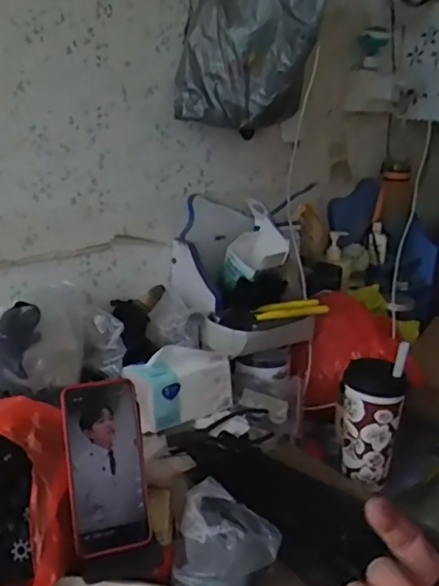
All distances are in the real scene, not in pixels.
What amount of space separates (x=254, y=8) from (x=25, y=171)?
0.421 m

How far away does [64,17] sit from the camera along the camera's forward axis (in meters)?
0.797

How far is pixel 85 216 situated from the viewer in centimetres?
90.9

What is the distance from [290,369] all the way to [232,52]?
52.5cm

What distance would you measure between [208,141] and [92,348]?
442 millimetres

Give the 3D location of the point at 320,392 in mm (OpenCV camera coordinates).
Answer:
(173, 171, 1010)

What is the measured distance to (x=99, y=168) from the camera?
2.957ft

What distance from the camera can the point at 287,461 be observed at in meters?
0.810

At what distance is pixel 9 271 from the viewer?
85.7cm

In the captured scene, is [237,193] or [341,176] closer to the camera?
[237,193]

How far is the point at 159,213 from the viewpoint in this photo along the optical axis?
1.003 metres

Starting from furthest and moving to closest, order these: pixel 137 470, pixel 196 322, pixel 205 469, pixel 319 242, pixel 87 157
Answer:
pixel 319 242, pixel 196 322, pixel 87 157, pixel 205 469, pixel 137 470

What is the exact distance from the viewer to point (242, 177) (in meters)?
1.092

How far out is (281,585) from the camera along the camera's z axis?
2.074 ft

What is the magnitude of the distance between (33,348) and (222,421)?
0.984ft

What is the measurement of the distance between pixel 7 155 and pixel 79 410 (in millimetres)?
418

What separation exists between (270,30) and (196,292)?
442 millimetres

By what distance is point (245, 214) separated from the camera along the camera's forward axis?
3.707ft

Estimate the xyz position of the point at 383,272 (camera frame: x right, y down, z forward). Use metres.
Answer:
(0.381, -0.050, 1.364)

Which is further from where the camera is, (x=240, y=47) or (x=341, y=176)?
(x=341, y=176)

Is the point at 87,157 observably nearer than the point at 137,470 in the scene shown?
No

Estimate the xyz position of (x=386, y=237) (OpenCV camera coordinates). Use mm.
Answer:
(384, -130, 1338)

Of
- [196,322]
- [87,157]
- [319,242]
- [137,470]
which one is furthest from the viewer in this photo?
[319,242]
